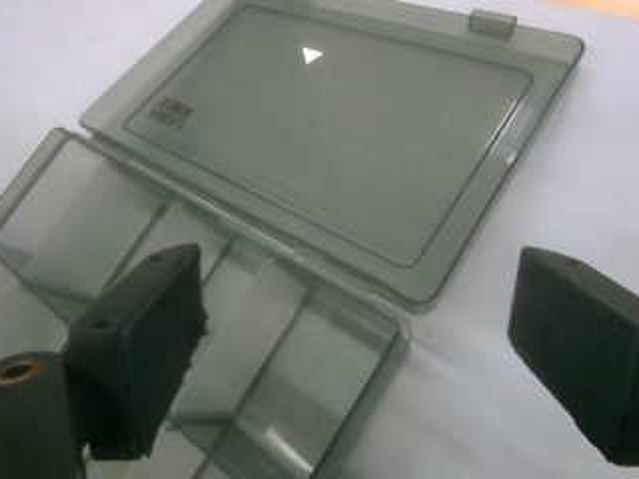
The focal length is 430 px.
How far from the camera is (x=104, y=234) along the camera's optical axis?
0.203 meters

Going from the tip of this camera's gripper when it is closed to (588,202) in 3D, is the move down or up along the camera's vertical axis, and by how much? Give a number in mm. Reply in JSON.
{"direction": "up", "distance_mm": 23}

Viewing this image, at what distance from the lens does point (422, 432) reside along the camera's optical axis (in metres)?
0.153

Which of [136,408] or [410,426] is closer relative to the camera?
[136,408]

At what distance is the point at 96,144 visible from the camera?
195 mm

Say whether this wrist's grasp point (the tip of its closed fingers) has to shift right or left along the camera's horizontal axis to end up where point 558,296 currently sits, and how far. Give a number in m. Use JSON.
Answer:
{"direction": "right", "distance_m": 0.037}

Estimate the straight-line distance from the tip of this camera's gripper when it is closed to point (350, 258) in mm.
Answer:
72

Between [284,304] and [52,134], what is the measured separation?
144mm

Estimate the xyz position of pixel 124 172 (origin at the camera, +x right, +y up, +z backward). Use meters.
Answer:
(-0.087, 0.030, -0.192)

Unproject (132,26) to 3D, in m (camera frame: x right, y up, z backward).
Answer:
(-0.128, 0.146, -0.294)

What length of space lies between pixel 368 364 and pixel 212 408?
0.197 ft

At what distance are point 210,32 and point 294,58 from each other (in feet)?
0.223

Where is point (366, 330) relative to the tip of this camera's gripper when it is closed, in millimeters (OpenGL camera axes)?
(10, -27, -58)

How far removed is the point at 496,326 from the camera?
0.159 metres

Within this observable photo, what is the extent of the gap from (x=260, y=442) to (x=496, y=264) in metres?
0.114

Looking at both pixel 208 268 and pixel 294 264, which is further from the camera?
pixel 208 268

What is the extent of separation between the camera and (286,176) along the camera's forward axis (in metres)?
0.210

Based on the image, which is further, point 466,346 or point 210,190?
point 210,190

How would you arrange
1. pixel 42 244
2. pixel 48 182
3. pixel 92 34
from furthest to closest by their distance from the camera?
pixel 92 34, pixel 48 182, pixel 42 244

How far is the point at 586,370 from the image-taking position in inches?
2.94

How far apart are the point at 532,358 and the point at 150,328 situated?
75 millimetres

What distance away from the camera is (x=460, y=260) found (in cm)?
17.1

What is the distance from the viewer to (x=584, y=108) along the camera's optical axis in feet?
0.585

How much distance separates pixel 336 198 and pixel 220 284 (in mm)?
66

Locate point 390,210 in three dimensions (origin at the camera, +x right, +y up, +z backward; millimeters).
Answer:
(30, 12, -187)

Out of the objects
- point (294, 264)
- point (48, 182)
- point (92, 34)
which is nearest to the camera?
point (294, 264)

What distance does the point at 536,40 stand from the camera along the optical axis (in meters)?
0.196
